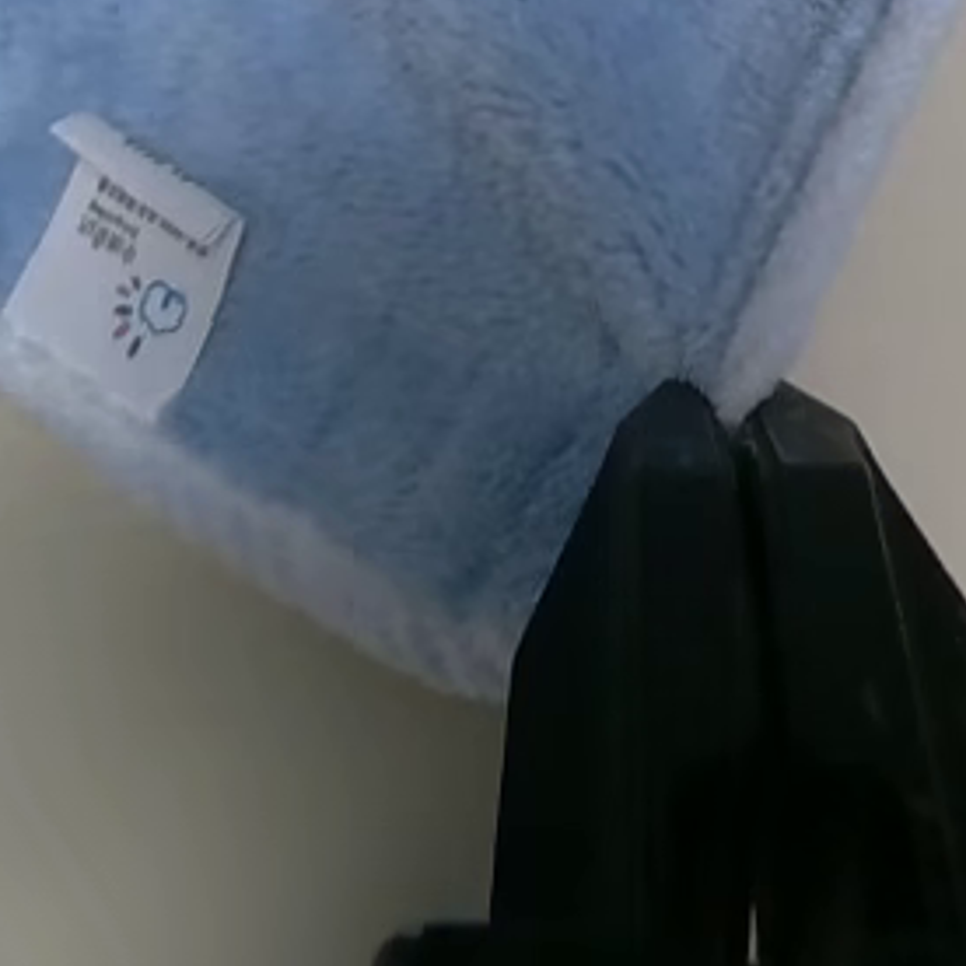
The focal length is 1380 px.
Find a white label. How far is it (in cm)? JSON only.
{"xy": [127, 274], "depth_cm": 13.1}
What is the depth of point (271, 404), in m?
0.129
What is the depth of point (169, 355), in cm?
13.0
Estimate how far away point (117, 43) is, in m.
0.135
